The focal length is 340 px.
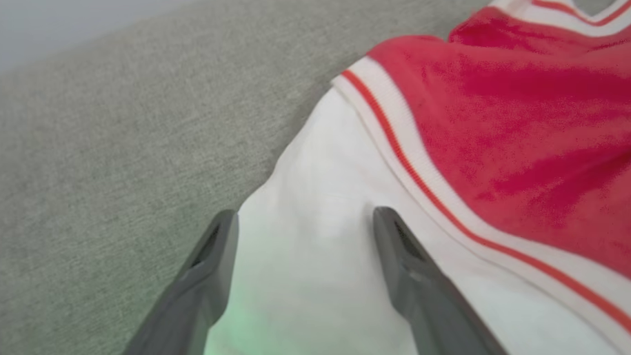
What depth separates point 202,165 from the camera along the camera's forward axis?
6.20 inches

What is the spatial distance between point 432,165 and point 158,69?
150 mm

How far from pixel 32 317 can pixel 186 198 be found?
75 millimetres

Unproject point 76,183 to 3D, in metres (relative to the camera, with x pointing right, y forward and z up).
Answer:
(-0.109, 0.151, -0.003)

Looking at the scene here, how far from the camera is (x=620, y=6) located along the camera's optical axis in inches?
7.73

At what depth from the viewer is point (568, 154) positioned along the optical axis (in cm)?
15.1

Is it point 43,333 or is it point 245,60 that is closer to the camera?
point 43,333

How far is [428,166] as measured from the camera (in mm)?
153

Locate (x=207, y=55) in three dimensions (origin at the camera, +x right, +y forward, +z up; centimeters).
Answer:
(-6.0, 18.3, 6.7)

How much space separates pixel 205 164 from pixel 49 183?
0.07m

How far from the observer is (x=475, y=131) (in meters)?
0.16

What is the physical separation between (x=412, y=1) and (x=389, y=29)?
0.03 metres

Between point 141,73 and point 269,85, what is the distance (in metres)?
0.07

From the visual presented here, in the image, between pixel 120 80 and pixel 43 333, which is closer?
pixel 43 333

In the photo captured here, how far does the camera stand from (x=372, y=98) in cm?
16.0

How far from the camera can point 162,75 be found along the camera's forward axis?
17.8 cm

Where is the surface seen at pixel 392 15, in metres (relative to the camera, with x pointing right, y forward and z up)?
(0.044, 0.191, 0.093)

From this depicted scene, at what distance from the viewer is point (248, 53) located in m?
0.18

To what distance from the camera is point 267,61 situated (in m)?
0.18

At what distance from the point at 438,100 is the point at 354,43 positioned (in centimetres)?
5.8
